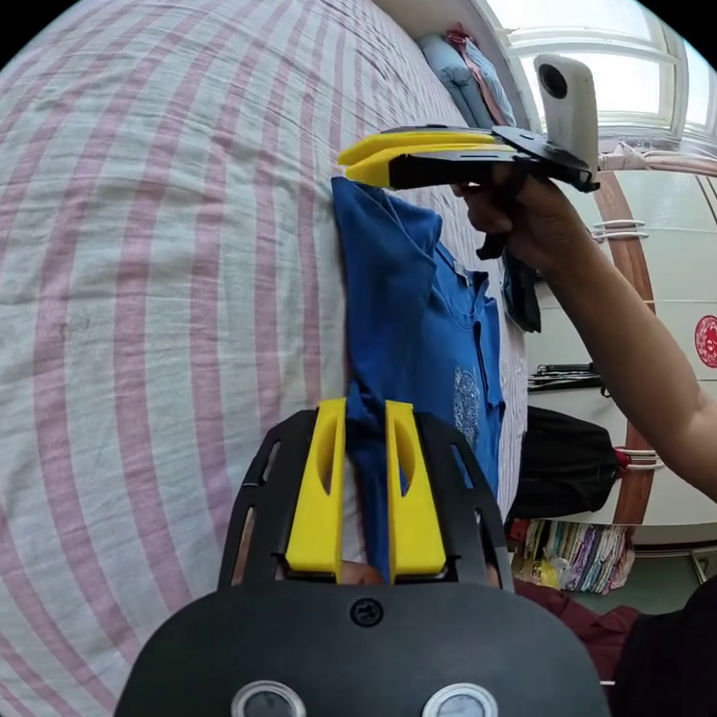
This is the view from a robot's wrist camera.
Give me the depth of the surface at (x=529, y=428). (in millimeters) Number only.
2826

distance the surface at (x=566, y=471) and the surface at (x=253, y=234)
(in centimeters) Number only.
371.7

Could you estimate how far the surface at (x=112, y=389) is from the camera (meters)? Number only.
0.165

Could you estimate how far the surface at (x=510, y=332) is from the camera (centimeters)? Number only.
160.6

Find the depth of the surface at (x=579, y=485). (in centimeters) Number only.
236.3

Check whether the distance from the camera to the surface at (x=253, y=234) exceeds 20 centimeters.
yes

